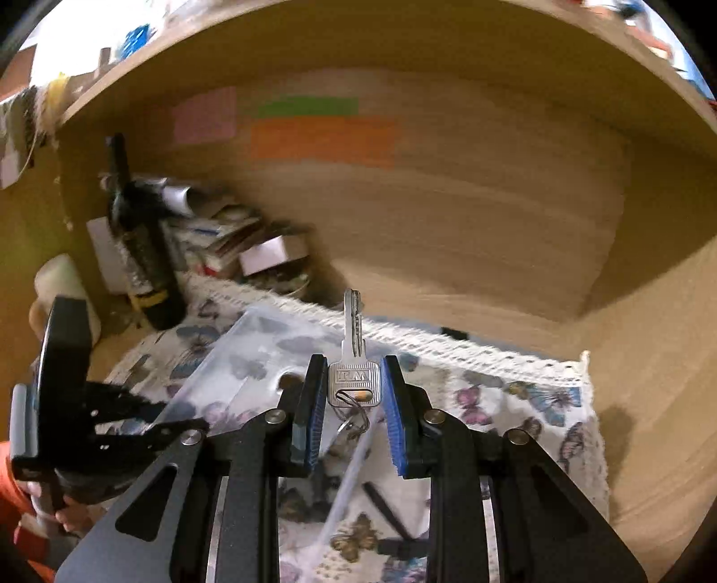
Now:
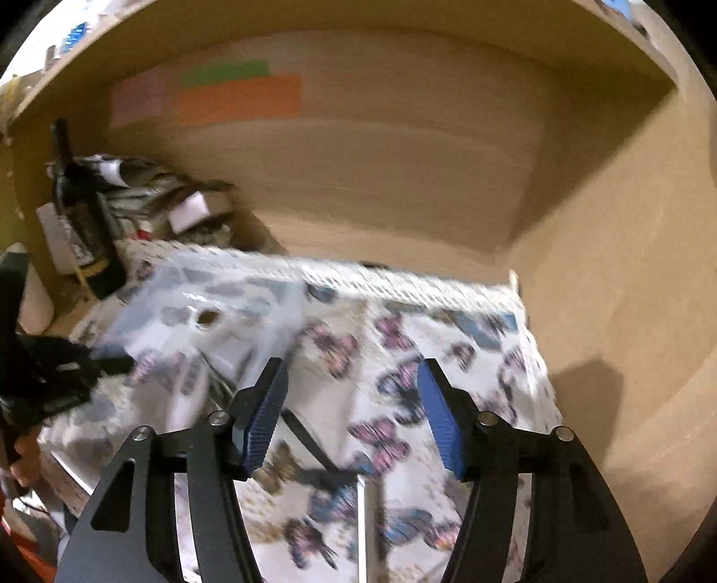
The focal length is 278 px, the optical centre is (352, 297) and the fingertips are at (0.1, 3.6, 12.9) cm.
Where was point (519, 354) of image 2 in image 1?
[580, 430]
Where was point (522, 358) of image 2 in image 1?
[582, 434]
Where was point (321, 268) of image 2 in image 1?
[401, 331]
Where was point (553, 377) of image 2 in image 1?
[608, 455]
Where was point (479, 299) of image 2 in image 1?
[549, 373]
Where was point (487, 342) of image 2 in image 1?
[553, 417]
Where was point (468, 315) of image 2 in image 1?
[539, 388]
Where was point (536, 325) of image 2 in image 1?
[600, 405]
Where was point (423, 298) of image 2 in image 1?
[499, 369]
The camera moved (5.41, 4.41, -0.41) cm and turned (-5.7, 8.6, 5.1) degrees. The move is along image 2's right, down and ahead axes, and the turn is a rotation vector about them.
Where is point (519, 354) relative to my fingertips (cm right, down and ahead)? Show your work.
Match in image 1: (580, 430)
Lens distortion: too large to triangulate
Depth: about 27.6 cm
Right of the camera: about 19.5 cm
Down from the camera: about 6.6 cm
From the fingertips = (right, down, depth) - fingertips = (19.5, 6.6, 27.6) - (0.1, 3.6, 12.9) = (19.4, 3.0, 14.7) cm
Between the fingers? no
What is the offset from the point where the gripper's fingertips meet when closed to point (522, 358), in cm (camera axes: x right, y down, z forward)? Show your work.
Match in image 1: (582, 434)
Lens distortion: too large to triangulate
Depth: about 27.0 cm
Right of the camera: about 19.5 cm
Down from the camera: about 7.0 cm
From the fingertips = (right, down, depth) - fingertips = (19.5, 7.0, 27.0) - (0.1, 3.6, 12.9) = (19.4, 3.4, 14.1) cm
Between the fingers? no
